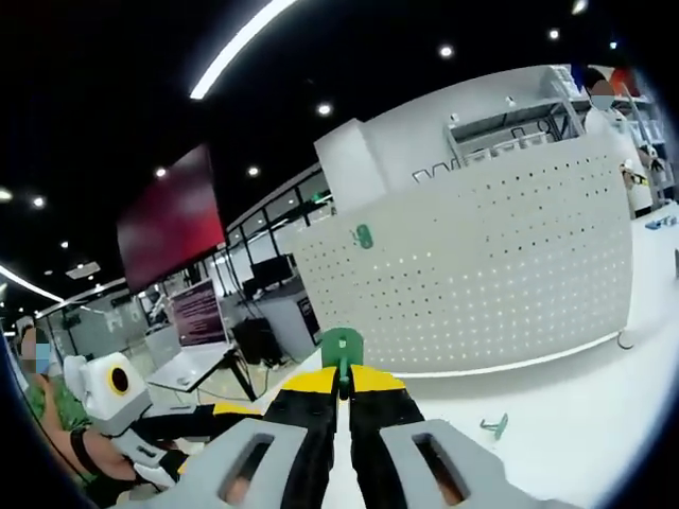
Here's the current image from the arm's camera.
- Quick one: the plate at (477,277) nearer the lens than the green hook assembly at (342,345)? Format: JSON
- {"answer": false}
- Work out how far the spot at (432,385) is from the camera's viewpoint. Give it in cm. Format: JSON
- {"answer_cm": 37.5}
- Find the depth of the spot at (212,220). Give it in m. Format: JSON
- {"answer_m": 0.546}
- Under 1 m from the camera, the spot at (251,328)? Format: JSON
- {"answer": false}
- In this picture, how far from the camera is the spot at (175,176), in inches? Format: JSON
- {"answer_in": 21.5}
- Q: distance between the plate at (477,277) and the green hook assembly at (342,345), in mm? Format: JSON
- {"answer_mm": 292}
